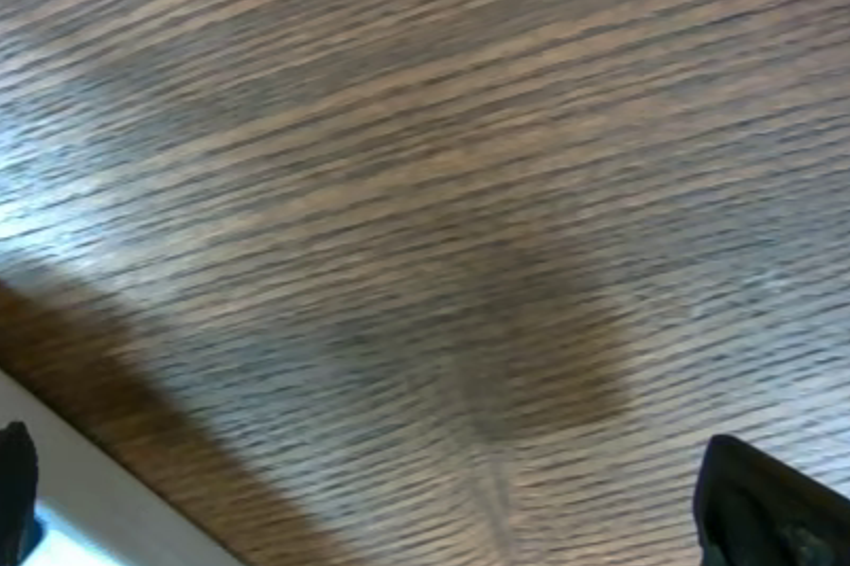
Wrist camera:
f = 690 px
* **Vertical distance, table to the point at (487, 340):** 0mm
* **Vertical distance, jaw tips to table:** 17mm
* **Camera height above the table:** 104mm
